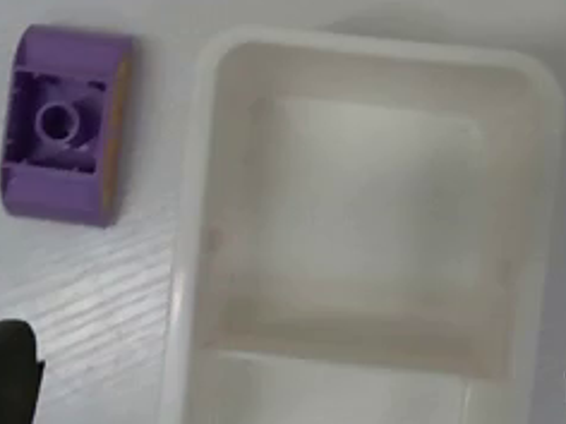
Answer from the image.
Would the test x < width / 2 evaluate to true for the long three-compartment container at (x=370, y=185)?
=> no
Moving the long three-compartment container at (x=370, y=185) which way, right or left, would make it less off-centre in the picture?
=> left
